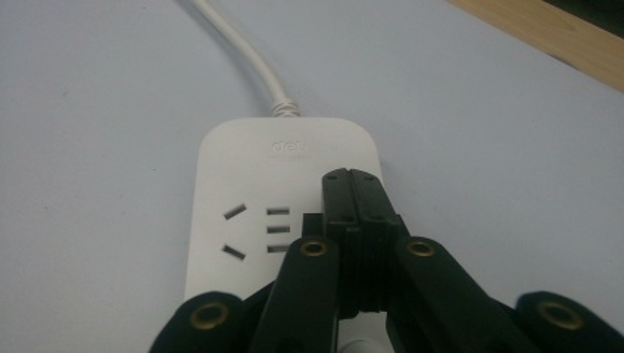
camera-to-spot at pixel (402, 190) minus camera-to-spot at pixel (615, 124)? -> approximately -1.5 in
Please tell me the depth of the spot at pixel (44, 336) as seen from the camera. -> approximately 4.6 in
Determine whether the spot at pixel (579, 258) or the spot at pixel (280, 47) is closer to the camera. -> the spot at pixel (579, 258)
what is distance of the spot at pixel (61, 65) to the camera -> approximately 6.8 in
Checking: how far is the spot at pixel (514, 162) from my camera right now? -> approximately 6.9 in
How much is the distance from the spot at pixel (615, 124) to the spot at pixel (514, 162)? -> approximately 3.3 in
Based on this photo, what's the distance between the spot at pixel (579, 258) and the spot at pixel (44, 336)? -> approximately 9.1 in
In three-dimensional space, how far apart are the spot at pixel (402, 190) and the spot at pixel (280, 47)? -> approximately 4.4 in
